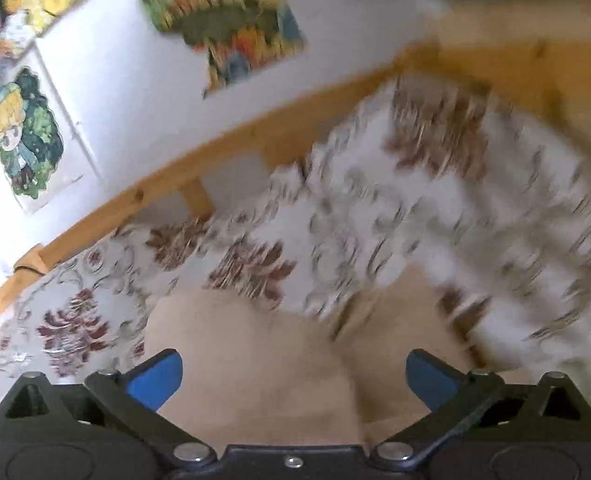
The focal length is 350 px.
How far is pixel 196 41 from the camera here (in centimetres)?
61.8

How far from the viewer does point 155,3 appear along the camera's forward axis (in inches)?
22.53

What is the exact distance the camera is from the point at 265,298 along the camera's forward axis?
444 millimetres

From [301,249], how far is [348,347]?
20.2 centimetres

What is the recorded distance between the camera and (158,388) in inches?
4.07

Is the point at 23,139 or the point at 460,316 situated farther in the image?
the point at 23,139

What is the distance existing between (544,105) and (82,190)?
3.039 feet

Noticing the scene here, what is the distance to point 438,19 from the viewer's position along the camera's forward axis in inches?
19.20

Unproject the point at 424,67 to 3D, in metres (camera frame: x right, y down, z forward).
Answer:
(0.232, -0.318, 0.547)

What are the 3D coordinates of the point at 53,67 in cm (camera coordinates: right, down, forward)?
(-57.5, -43.0, 60.9)

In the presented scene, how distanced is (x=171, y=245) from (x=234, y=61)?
0.403 m

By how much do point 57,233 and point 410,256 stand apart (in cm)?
89.4

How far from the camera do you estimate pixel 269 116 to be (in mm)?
632

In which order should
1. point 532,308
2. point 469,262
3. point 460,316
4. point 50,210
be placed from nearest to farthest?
point 532,308, point 460,316, point 469,262, point 50,210

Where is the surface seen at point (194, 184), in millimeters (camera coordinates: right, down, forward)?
(-209, -118, 695)

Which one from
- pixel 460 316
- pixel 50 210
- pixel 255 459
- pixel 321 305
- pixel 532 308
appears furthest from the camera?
pixel 50 210

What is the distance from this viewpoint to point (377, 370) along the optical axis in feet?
0.800

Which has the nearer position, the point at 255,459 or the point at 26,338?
the point at 255,459

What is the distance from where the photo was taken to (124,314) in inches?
22.64

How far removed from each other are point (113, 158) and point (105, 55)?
0.250 metres

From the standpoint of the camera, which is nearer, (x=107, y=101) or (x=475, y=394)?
(x=475, y=394)

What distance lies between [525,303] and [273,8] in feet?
2.222

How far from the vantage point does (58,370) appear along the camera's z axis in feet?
1.560
